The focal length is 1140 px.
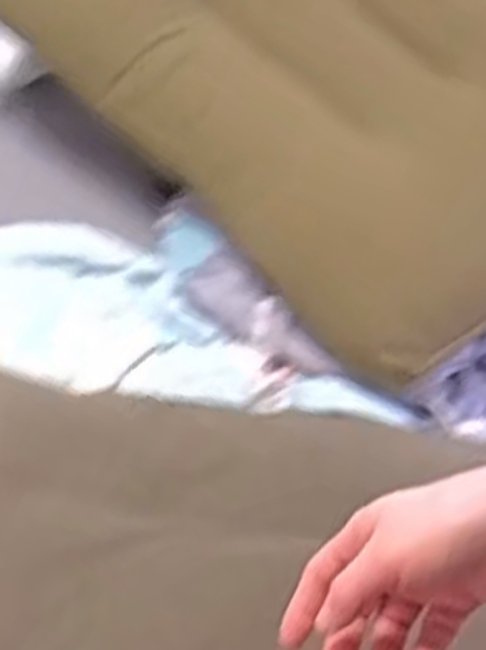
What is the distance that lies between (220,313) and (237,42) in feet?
0.849

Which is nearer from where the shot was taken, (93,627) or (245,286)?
(93,627)

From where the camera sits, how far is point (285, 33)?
43.33 inches

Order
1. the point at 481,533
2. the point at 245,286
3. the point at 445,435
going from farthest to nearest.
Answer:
the point at 245,286 → the point at 445,435 → the point at 481,533

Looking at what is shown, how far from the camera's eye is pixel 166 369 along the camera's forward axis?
3.650 feet

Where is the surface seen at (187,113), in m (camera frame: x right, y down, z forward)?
(-0.052, -0.199, 1.090)

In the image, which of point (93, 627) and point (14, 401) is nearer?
point (93, 627)

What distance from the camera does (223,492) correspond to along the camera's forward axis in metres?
0.933

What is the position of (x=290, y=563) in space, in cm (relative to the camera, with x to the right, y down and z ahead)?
(3.6, 18.2, 86.6)

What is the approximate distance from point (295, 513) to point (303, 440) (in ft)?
0.267

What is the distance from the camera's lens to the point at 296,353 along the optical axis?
106.3 centimetres

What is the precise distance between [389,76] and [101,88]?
0.275 metres

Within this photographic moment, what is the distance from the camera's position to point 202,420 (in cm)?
100.9

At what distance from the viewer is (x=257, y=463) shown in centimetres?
96.0

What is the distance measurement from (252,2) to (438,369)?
39.2 centimetres

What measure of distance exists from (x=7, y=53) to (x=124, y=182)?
189 mm

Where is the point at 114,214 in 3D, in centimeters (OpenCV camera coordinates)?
(-16.3, -14.1, 147.2)

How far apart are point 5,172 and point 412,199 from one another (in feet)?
1.898

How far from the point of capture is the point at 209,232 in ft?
3.760

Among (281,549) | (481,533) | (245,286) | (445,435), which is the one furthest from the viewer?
(245,286)

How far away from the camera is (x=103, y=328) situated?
1176mm

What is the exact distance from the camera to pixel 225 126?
3.583ft

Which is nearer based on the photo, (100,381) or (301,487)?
(301,487)
